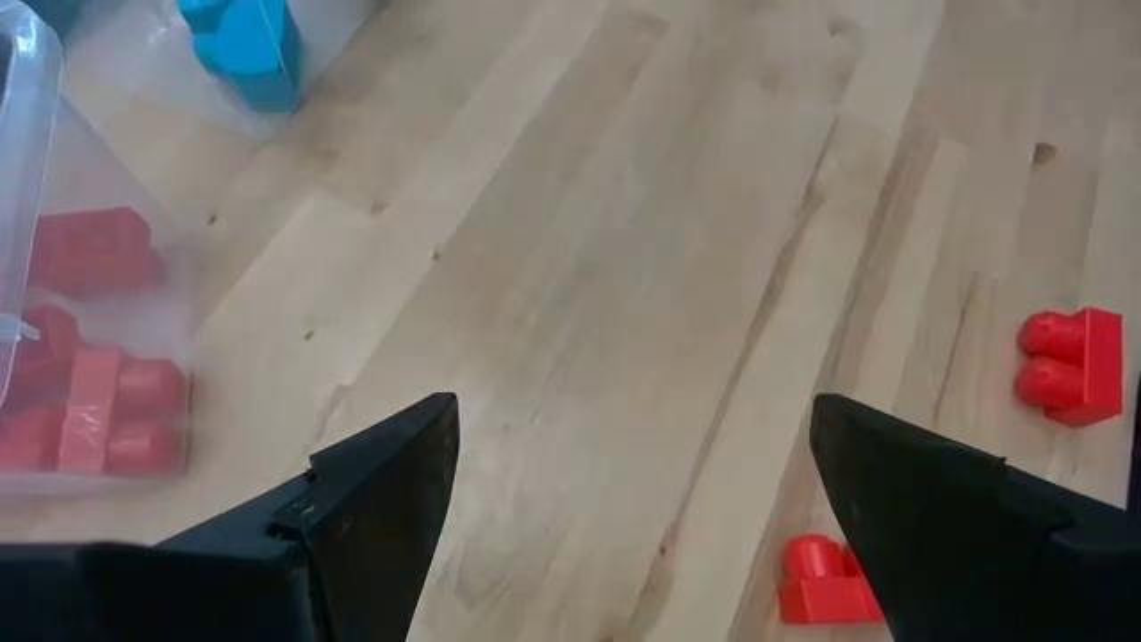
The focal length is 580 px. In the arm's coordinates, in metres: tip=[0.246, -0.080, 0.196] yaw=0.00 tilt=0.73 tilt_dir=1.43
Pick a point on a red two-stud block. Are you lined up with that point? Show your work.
Red two-stud block: at (826, 596)
Spot straight below the gripper: (547, 511)
Error right in the picture ≈ 0.133 m
Error up in the picture ≈ -0.042 m
Picture right, in the arm's axes = (cos(yaw), sin(yaw)) = (cos(0.00), sin(0.00)) = (1.000, 0.000)
Picture up, in the arm's axes = (-sin(yaw), cos(yaw)) = (0.000, 1.000)
Move = error right × picture right + error up × picture up = 0.133 × (1.000, 0.000) + (-0.042) × (0.000, 1.000) = (0.133, -0.042) m
New position = tip + move = (0.246, -0.080) + (0.133, -0.042) = (0.379, -0.122) m
Length of the move = √(0.133² + (-0.042)²) = 0.139 m
Lined up (within 0.02 m)? 0.139 ≥ 0.02, so no
